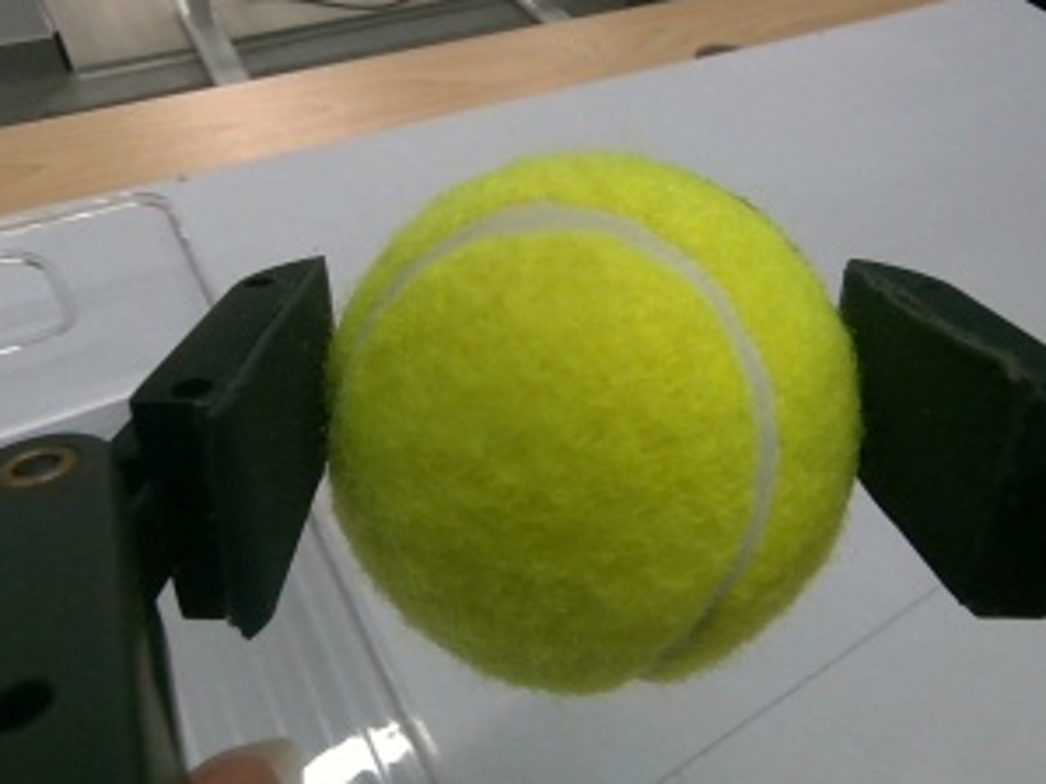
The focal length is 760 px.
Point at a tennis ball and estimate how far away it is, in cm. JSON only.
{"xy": [592, 400], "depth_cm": 7.9}
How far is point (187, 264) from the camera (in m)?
0.297
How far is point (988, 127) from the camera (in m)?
0.443
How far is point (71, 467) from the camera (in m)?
0.072
